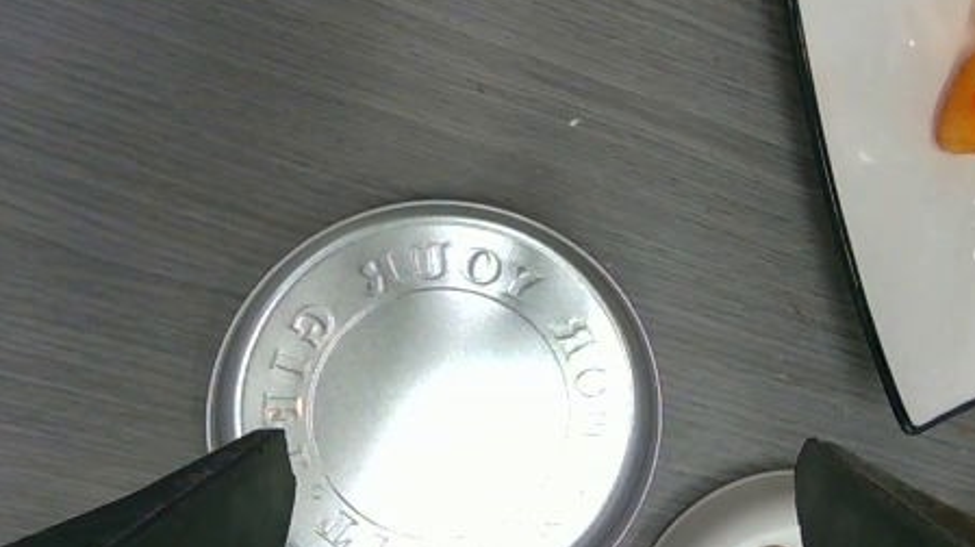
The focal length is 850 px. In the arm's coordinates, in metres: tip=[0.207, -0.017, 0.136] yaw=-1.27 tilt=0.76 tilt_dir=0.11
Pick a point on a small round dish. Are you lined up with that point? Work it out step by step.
Small round dish: pixel (450, 363)
Where the gripper would land if lowered vertically: (474, 354)
Error right in the picture ≈ -0.008 m
Error up in the picture ≈ -0.003 m
Picture right, in the arm's axes = (cos(yaw), sin(yaw)) = (cos(-1.27), sin(-1.27)) = (0.296, -0.955)
Picture up, in the arm's axes = (-sin(yaw), cos(yaw)) = (0.955, 0.296)
Move = error right × picture right + error up × picture up = -0.008 × (0.296, -0.955) + (-0.003) × (0.955, 0.296) = (-0.005, 0.007) m
Goal = tip + move = (0.207, -0.017) + (-0.005, 0.007) = (0.202, -0.010) m
Length of the move = √((-0.005)² + 0.007²) = 0.009 m
Lined up (within 0.02 m)? 0.009 < 0.02, so yes
